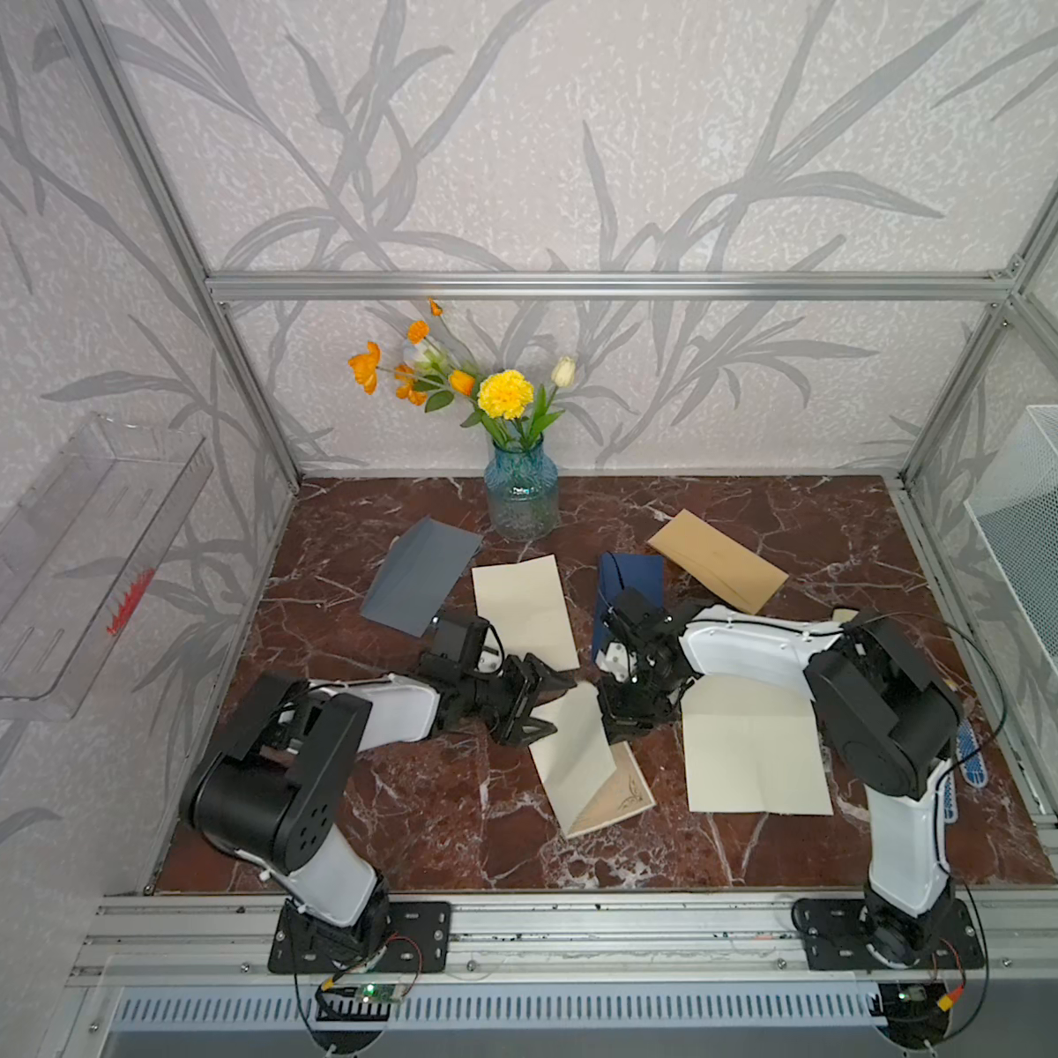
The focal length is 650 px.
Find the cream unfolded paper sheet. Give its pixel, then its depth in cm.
(758, 760), 88.9 cm
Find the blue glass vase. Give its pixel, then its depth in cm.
(520, 486), 105.0 cm
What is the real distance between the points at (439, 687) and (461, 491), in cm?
56.6
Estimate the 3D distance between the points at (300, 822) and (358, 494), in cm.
83.4
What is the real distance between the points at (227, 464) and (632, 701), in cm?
75.9
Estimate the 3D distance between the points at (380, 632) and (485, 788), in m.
0.30
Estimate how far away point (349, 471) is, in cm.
127.0
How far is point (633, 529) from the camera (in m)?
1.15
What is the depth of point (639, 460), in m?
1.25
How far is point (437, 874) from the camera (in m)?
0.80
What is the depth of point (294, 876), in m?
0.47
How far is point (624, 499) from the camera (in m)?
1.20
